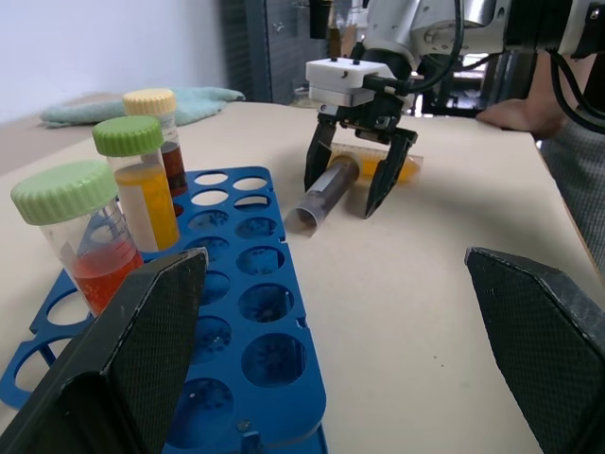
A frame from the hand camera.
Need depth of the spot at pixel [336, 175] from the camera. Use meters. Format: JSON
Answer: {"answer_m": 0.351}
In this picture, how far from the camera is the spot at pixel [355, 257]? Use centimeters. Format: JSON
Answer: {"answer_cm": 28.3}
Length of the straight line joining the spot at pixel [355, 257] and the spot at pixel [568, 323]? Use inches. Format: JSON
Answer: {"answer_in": 8.7}
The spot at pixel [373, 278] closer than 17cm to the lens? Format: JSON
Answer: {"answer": false}
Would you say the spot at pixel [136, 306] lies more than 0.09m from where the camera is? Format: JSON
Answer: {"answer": false}
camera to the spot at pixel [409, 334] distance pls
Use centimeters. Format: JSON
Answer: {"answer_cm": 22.0}
